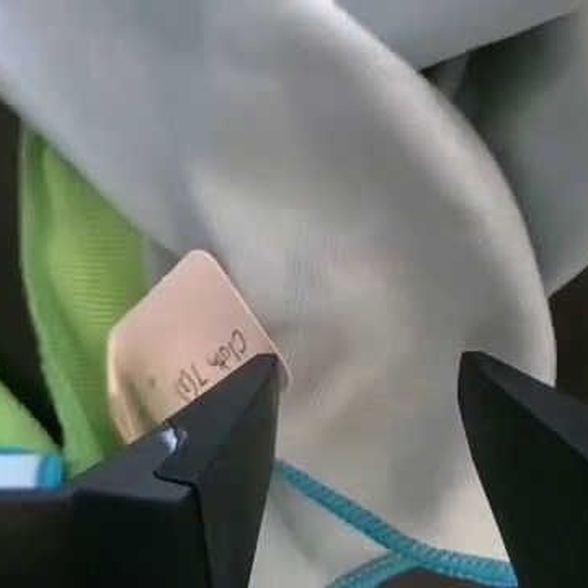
Should a hand pushing the tan tag at [188, 335] toward the gripper rest on its right side, camera's view? No
Are both of these false from the camera's view: 'the tan tag at [188, 335] is right of the gripper' and 'the gripper is left of the tan tag at [188, 335]'? Yes
